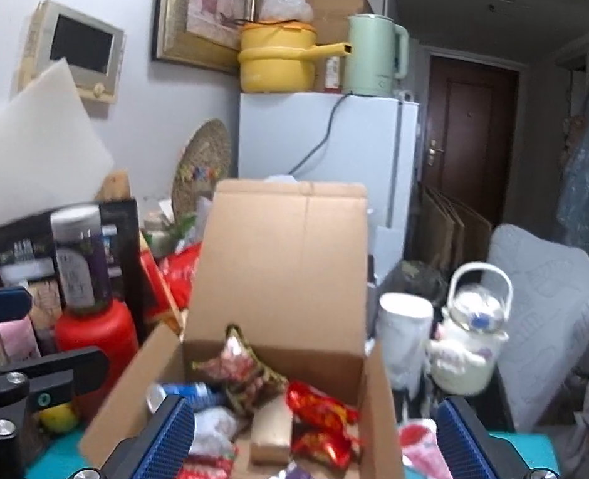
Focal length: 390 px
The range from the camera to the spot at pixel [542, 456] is three hundred forty-five millimetres.
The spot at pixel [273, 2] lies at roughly nine hundred eight millimetres from the camera.
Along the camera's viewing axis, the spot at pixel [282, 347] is four hundred fifty-three millimetres out.
